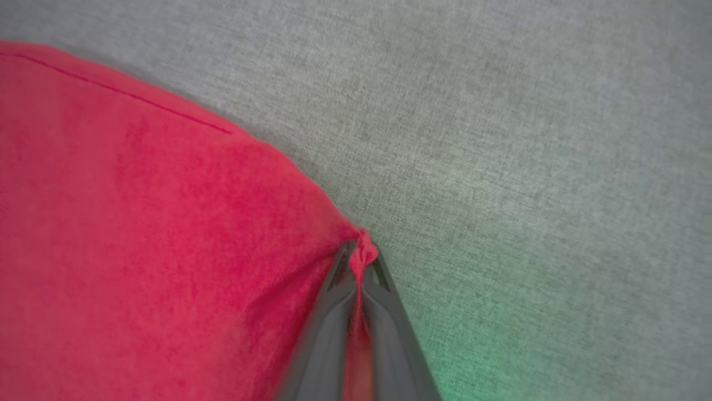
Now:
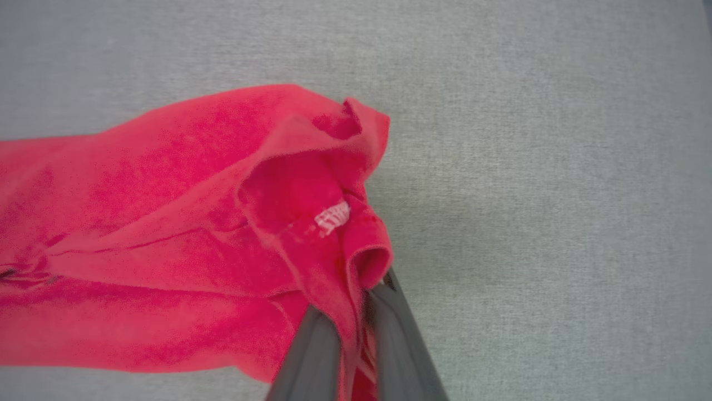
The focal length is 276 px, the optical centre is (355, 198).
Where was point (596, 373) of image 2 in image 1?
out of view
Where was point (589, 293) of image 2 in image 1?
out of view
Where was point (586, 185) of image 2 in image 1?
out of view
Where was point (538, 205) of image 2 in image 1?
out of view
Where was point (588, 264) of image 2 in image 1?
out of view
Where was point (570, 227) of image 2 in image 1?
out of view
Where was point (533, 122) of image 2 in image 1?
out of view
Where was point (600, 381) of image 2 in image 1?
out of view
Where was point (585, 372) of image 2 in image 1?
out of view
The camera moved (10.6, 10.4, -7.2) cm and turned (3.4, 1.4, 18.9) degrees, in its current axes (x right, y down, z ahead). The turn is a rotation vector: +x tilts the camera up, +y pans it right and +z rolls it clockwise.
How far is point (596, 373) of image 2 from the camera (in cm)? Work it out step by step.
Same point in image 1: out of view, so can't triangulate
Depth ≈ 15.3 cm
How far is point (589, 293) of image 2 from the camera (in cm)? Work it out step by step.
Same point in image 1: out of view, so can't triangulate
Depth ≈ 15.8 cm
